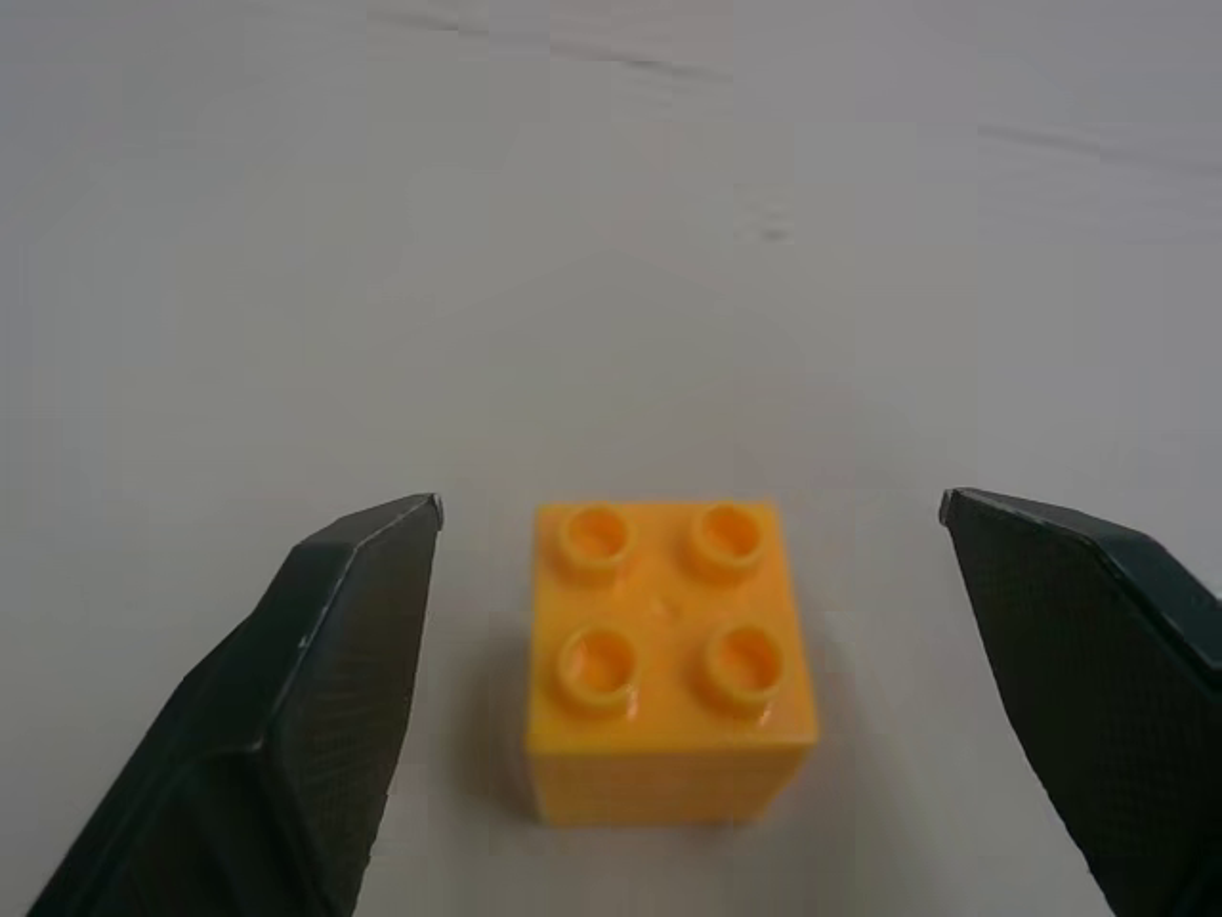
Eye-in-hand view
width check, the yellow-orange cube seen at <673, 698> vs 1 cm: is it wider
Yes
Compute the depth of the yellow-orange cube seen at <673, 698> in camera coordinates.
~3.3 in
